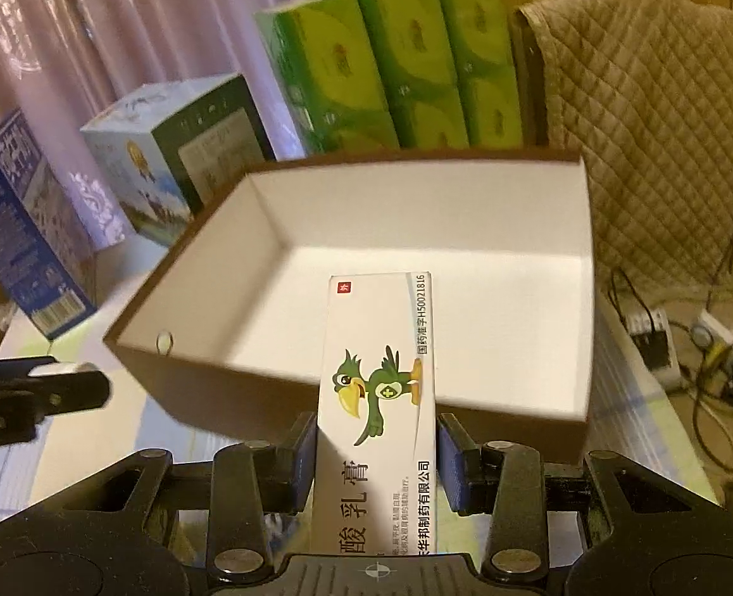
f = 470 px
1. what depth is pixel <75, 584> at
(in centimeters)
4.4 cm
2. Find the real distance, not the image one, between pixel <507, 83> and the white carton near <378, 412>. (in centimeters)
47.7 cm
3. Looking at this photo, is pixel <121, 348> or the white carton near <378, 412> farther from where the picture was taken?
Pixel <121, 348>
4. Could you tell me how far apart pixel <262, 68> and pixel <706, 104> really are (centimeters)?
120.0 cm
5. Give the depth of pixel <507, 83> relative to the camera. (in centimeters)
48.3 cm
6. depth of pixel <262, 68>
(in centimeters)
130.7 cm
7. Depth estimate for pixel <456, 76>, please. (in centimeters)
45.3 cm
